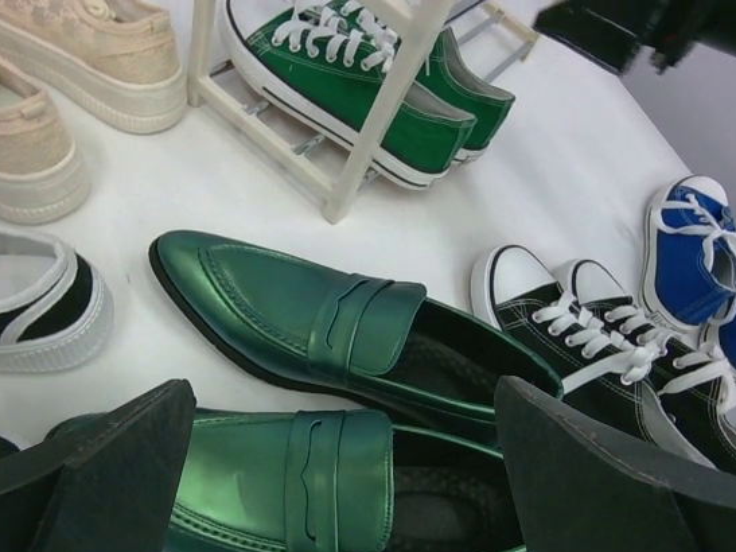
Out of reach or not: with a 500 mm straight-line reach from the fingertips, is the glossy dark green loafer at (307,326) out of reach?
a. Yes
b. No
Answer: b
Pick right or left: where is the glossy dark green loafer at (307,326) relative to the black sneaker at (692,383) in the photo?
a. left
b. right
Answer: a
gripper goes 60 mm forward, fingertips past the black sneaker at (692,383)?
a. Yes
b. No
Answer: b
